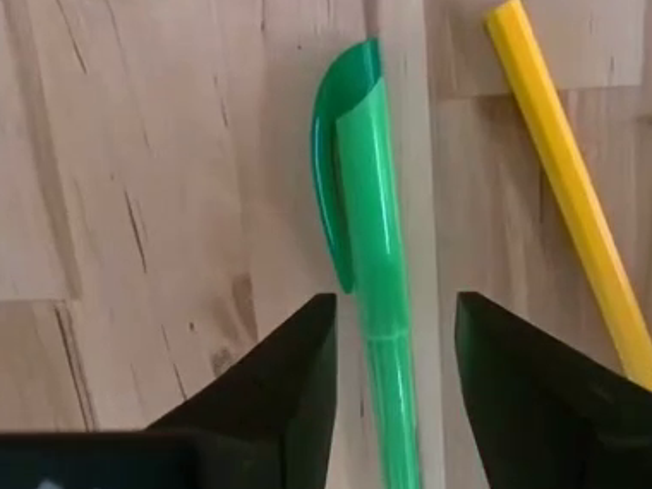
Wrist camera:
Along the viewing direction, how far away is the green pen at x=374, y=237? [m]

Approx. 0.119 meters

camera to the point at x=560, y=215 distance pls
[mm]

Approx. 119 millimeters

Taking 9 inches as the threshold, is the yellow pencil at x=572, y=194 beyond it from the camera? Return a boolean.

False

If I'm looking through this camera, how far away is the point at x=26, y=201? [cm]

Approx. 13.7 centimeters

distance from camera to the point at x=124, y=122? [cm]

Approx. 12.9 centimeters

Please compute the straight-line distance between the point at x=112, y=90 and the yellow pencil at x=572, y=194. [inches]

Approx. 4.1 inches

